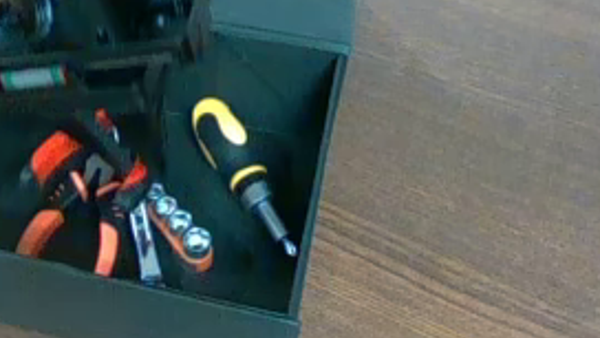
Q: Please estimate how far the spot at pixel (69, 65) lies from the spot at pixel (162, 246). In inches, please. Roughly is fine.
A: ~6 inches
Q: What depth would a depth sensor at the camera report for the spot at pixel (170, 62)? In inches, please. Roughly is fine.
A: ~11 inches
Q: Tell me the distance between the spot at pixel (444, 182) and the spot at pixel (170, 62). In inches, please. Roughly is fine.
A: ~10 inches
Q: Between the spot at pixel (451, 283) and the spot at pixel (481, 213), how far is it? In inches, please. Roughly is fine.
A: ~2 inches
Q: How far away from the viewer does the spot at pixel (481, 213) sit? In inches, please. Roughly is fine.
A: ~19 inches
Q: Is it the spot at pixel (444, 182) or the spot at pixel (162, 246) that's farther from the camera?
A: the spot at pixel (444, 182)
